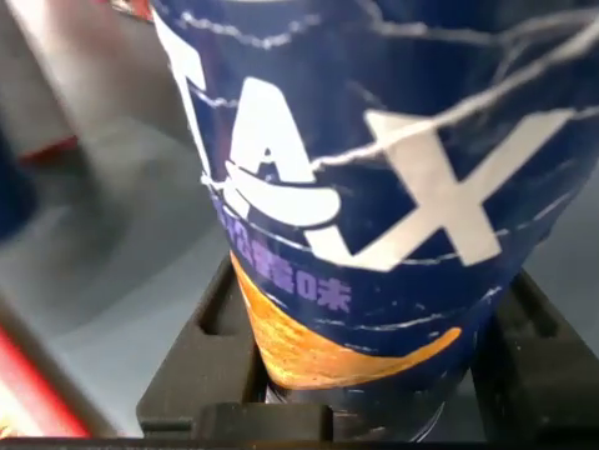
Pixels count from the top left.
Distance between the point at [562, 239] and the point at [564, 284] please
(in millimeters) Number only.
37

Give the depth of the point at [161, 314] relative to the camera. (in millimeters) Number only.
210

What distance separates the point at [105, 205] from the point at [161, 314], in millimeters? Number only.
101

How far are the point at [164, 320] and the point at [74, 61] from each other, in millimeters? Number only.
321

Tell me how far into the scene the point at [564, 284] sits, measured from the camera. (in millimeters) Number only.
216

Estimate how far from the lens the point at [74, 61] is. (in millimeters) Number only.
408

Is the point at [164, 320] or is the point at [105, 205] the farther one from the camera?
point at [105, 205]

Tell me how far into the scene the point at [562, 239] sits, measured from the camera. (in millimeters) Number only.
239

